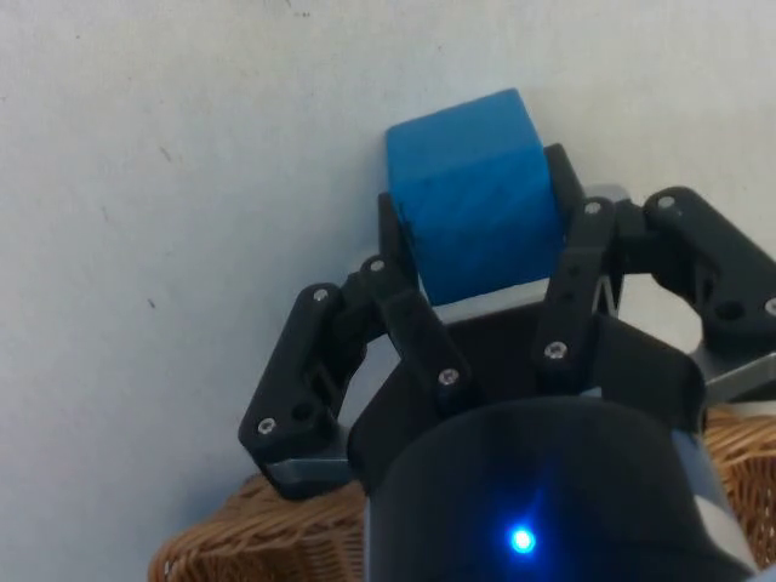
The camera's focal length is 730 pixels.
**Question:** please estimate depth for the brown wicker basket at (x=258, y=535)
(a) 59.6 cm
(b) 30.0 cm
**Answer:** b

